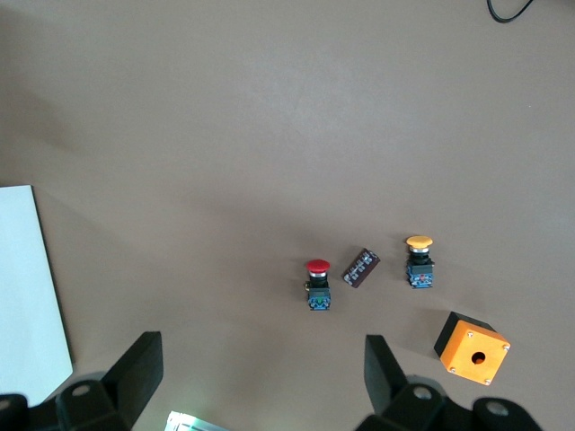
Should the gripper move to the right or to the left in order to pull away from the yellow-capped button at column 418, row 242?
left
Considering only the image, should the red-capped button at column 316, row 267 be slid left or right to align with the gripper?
left
